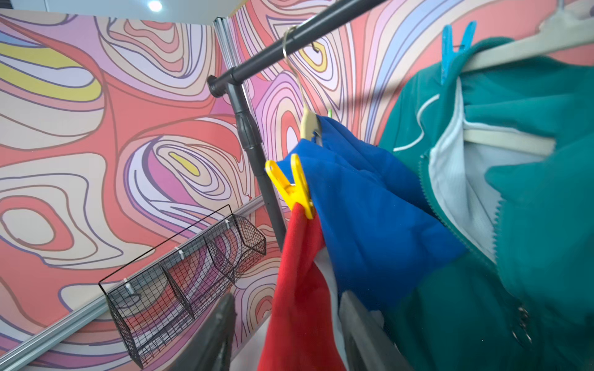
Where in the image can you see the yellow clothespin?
[293, 189]

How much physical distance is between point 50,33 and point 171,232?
47.3 cm

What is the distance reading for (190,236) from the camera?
0.626 meters

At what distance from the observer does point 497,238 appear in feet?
0.447

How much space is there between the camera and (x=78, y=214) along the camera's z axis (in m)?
0.454

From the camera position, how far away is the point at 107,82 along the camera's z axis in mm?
486

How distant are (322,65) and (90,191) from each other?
61.6 cm

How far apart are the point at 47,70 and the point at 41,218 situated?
11.04 inches

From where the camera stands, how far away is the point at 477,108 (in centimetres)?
17.2

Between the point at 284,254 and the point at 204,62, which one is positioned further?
the point at 204,62

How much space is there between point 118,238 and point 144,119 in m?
0.286

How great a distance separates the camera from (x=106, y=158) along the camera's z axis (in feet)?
1.599

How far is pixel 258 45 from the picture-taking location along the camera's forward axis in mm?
636

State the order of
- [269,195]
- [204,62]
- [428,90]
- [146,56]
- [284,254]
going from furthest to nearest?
[204,62] > [146,56] > [269,195] > [428,90] > [284,254]

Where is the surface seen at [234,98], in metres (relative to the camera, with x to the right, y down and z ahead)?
(-0.076, -0.117, 0.299)

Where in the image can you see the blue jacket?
[363, 208]

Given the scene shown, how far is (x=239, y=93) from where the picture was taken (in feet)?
0.979

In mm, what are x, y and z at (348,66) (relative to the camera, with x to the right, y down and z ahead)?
(146, -267, 497)

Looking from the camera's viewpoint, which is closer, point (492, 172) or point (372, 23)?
point (492, 172)
